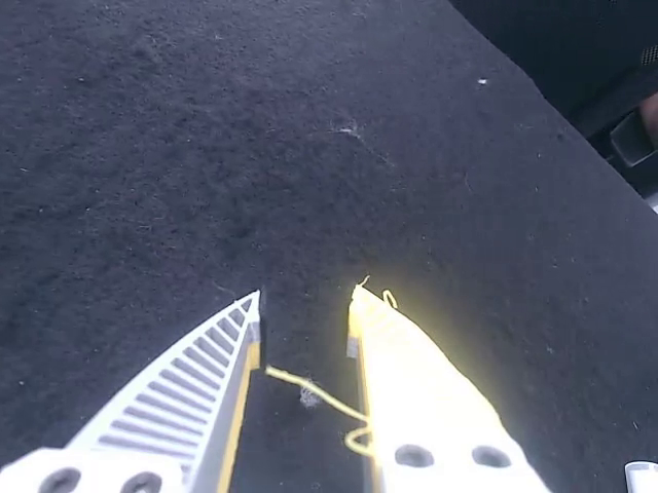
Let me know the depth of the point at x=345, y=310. I'd say 21 centimeters.
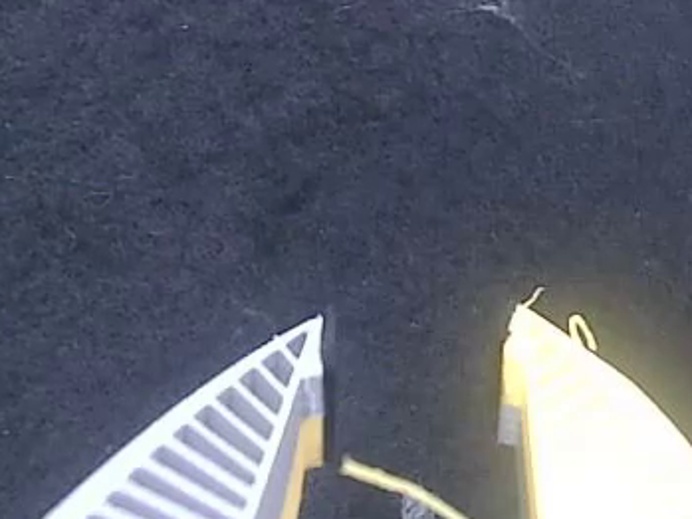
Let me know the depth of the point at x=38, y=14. I'd say 20 centimeters.
